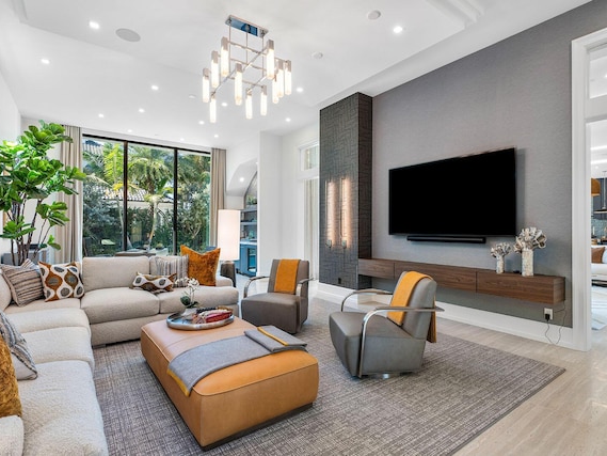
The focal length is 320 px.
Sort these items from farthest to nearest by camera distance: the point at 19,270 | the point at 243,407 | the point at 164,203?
the point at 164,203 > the point at 19,270 > the point at 243,407

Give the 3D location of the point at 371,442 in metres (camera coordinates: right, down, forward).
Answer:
(0.38, 1.19, 1.82)

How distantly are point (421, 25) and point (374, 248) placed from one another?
3.10 meters

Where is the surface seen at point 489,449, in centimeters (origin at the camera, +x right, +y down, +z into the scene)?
(101, 120, 181)

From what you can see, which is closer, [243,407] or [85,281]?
[243,407]

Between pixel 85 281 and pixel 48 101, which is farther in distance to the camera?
pixel 48 101

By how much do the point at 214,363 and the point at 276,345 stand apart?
0.41m

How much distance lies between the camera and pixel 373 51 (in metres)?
3.84

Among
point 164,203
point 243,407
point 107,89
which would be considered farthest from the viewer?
point 164,203

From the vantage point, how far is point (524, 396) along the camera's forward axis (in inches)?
92.8

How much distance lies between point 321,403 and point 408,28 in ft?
11.8

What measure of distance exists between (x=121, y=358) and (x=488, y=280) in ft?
12.5

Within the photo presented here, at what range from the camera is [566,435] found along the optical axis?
6.40ft

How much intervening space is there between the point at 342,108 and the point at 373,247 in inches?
92.6

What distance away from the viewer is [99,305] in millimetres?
3138

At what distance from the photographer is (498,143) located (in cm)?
393

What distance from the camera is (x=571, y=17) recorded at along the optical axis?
3.37 meters

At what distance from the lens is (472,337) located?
360 cm

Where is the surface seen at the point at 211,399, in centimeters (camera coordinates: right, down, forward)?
(-48, 89, 166)

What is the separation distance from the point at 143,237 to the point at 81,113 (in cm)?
294

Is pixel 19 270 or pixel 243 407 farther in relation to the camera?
pixel 19 270

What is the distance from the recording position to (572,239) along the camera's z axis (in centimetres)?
334

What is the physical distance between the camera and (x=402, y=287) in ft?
9.59
